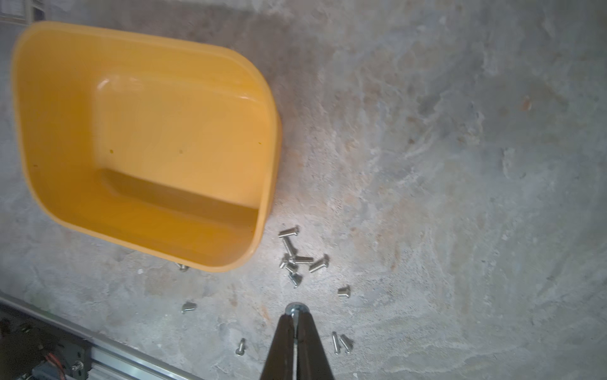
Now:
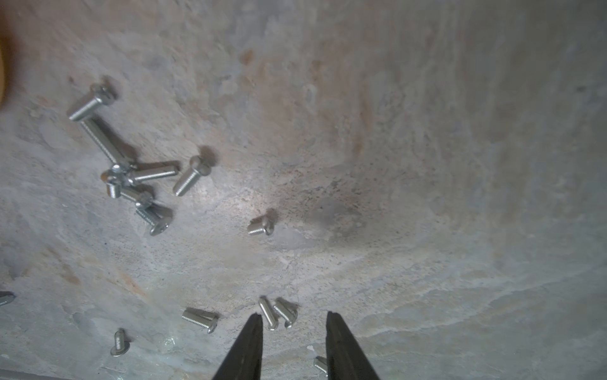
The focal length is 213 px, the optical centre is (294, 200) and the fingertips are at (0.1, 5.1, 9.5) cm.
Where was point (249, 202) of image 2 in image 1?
[340, 280]
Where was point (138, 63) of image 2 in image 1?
[311, 223]
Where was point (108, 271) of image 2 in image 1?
[255, 302]
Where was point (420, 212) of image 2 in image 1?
[421, 299]
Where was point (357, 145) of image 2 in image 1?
[393, 265]
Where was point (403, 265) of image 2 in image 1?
[413, 327]
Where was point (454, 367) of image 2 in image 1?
out of view
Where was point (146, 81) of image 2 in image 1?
[312, 229]
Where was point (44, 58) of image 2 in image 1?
[277, 216]
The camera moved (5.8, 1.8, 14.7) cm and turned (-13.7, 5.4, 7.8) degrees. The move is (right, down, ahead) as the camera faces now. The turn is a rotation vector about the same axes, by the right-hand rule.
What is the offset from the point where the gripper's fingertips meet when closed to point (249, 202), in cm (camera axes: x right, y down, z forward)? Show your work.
In image 1: (340, 280)
Lens distortion: small
Without the rotation = (340, 280) rotated by (13.7, -5.4, -7.8) degrees = (324, 220)
Parallax in x = 324 − 249 = 75 px
Pixels from centre = 324 − 294 = 30 px
Depth = (focal length × move right − pixels from centre × move ahead) / parallax = (213 × 5.8 − 30 × 14.7) / 75 = (1235.4 − 441) / 75 = 794.4 / 75 = 10.6 cm
Right of the camera = (x − centre x) × depth / focal length = (249 − 294) × 10.6 / 213 = -2.2 cm
Down from the camera = (y − centre y) × depth / focal length = (202 − 200) × 10.6 / 213 = 0.1 cm
From the fingertips = (right, down, depth) − fingertips = (-2.2, 0.1, 10.6) − (0.1, 5.1, 9.5) = (-2.3, -5.0, 1.1) cm
Between the fingers? no
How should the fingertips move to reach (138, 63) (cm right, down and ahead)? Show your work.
In image 1: (311, 223)
Lens distortion: small
Without the rotation = (311, 223) rotated by (13.7, -5.4, -7.8) degrees = (290, 171)
Parallax in x = 290 − 138 = 152 px
Pixels from centre = 290 − 294 = -4 px
Depth = (focal length × move right − pixels from centre × move ahead) / parallax = (213 × 5.8 − (-4) × 14.7) / 152 = (1235.4 − (-58.8)) / 152 = 1294.2 / 152 = 8.5 cm
Right of the camera ≈ -6.3 cm
Down from the camera ≈ -5.1 cm
From the fingertips = (right, down, depth) − fingertips = (-6.3, -5.1, 8.5) − (0.1, 5.1, 9.5) = (-6.4, -10.2, -1.0) cm
Between the fingers? no
